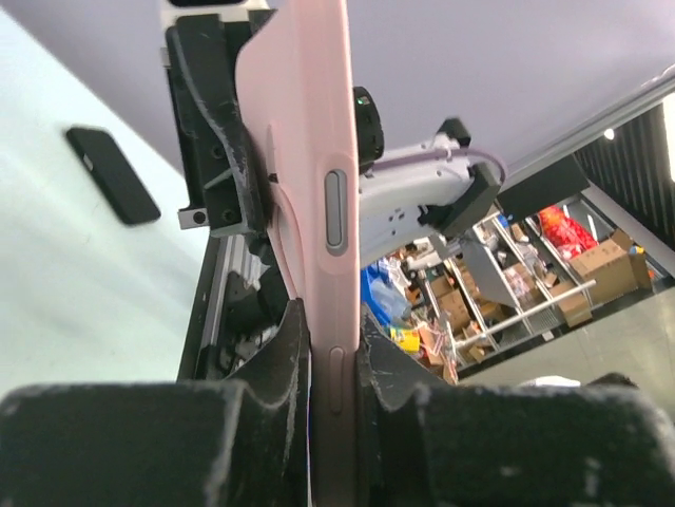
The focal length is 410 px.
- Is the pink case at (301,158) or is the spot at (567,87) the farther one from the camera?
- The spot at (567,87) is more distant.
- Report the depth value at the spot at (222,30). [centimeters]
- Roughly 18.7cm.
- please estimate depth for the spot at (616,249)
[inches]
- Around 163.6in.
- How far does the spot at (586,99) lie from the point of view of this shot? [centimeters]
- Approximately 84.0cm.
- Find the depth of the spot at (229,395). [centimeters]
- That's 4.0cm.
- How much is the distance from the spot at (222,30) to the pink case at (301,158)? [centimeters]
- I'd say 13.2cm.
